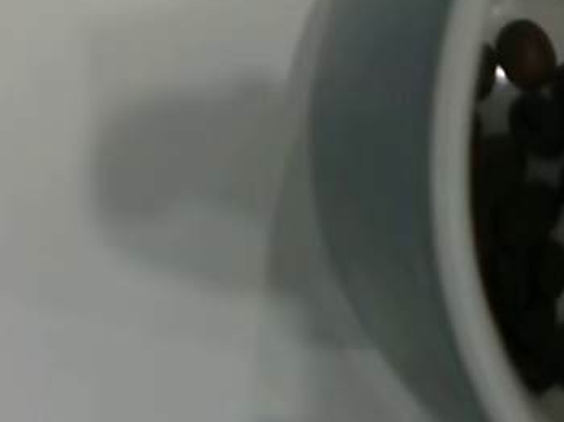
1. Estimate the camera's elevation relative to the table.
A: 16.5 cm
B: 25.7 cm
A
